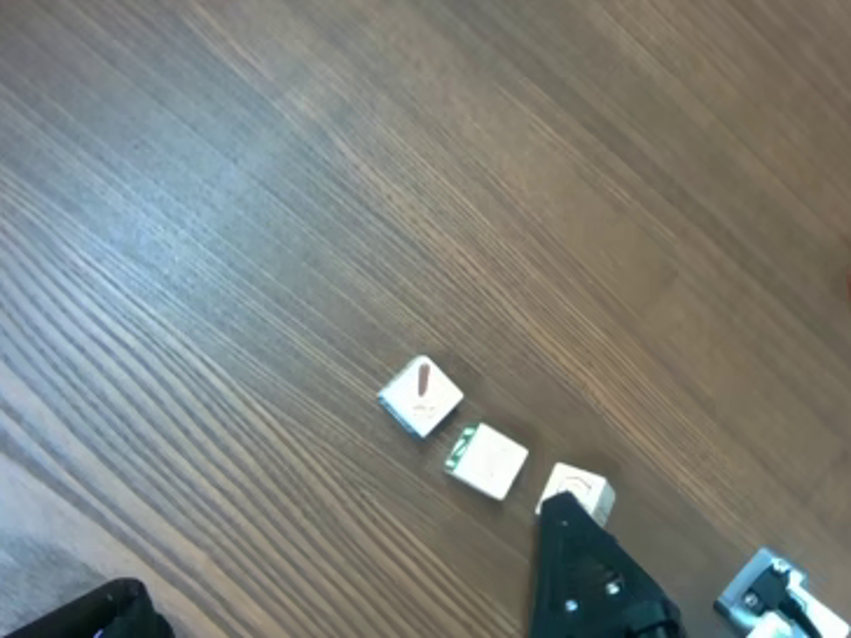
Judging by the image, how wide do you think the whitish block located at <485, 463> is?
3.5 cm.
